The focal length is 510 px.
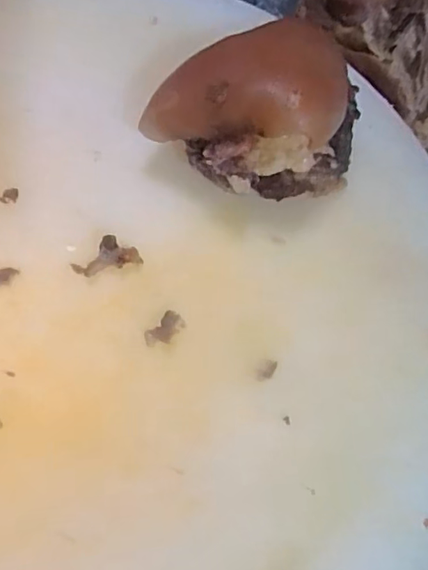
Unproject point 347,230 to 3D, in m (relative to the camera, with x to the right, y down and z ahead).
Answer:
(0.062, -0.025, 0.244)

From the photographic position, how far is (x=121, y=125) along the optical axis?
0.853 feet

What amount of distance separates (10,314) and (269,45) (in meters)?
0.155

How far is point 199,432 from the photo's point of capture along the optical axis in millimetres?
210

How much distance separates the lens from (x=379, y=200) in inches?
9.83

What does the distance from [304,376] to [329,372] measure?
0.011 m

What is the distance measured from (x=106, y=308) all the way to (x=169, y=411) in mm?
55

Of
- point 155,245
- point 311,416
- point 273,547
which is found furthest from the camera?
point 155,245

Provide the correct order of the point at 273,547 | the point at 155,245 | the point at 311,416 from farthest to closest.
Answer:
1. the point at 155,245
2. the point at 311,416
3. the point at 273,547

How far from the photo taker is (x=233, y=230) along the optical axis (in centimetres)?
24.3

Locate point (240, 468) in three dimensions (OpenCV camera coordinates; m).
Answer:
(0.011, 0.076, 0.204)

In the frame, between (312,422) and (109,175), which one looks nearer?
(312,422)

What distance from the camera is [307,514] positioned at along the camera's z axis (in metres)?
0.198

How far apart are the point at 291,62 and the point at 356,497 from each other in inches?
6.92

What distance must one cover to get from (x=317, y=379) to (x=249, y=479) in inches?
2.04

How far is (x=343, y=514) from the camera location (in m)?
0.199

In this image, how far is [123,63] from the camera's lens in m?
0.274

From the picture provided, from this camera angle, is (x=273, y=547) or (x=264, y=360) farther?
(x=264, y=360)

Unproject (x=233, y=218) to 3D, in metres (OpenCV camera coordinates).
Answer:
(0.009, -0.030, 0.245)

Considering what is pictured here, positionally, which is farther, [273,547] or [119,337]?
[119,337]

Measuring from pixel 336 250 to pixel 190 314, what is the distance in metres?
0.074

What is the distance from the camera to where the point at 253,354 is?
0.223 metres

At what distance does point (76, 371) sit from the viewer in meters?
0.216
